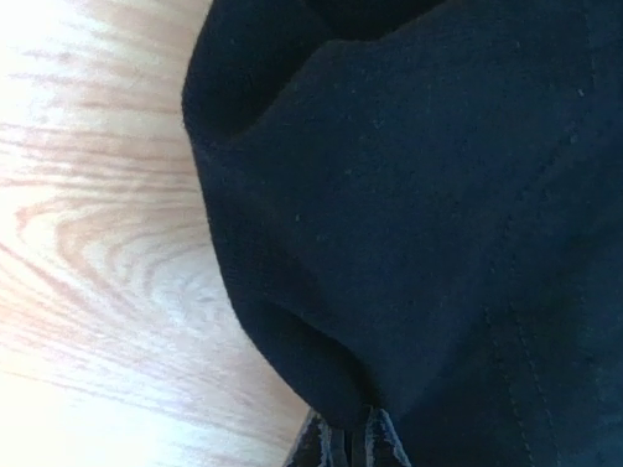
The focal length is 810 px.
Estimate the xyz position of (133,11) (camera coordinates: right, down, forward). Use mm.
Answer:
(-28, -34, 132)

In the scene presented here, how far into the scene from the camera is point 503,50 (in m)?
0.135

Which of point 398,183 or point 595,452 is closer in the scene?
point 398,183

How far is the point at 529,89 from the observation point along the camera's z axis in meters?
0.140

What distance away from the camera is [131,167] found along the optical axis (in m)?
0.145

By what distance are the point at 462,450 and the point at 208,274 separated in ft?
0.241

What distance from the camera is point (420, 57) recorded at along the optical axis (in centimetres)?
13.3

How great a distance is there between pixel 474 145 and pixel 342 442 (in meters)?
0.058

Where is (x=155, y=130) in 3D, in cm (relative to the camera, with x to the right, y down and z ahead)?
(-2.7, -1.7, 14.3)

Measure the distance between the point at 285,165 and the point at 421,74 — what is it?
0.027 metres

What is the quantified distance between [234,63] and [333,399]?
0.060m

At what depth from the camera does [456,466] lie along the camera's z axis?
18.3cm

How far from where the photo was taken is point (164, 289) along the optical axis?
0.523 feet

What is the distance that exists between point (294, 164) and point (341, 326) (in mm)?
31

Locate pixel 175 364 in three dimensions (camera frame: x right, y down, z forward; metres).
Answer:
(-0.029, 0.028, 0.170)

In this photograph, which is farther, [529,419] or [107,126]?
[529,419]

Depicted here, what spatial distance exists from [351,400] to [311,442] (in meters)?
0.028

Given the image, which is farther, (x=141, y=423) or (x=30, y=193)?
(x=141, y=423)

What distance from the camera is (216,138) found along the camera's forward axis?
132mm

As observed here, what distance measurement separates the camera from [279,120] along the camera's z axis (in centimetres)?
13.1

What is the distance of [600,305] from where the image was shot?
176 mm
